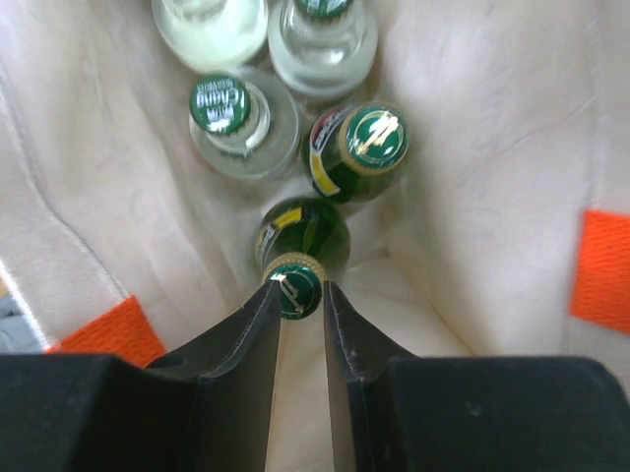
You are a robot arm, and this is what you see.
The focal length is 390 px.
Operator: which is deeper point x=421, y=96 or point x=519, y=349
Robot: point x=421, y=96
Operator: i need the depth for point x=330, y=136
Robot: 205 millimetres
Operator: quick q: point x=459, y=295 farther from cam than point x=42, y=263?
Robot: yes
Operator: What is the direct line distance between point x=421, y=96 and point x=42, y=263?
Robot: 183 millimetres
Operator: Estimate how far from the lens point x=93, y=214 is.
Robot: 137 millimetres
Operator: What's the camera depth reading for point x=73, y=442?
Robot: 30 millimetres
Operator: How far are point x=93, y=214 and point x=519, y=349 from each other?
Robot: 173 millimetres
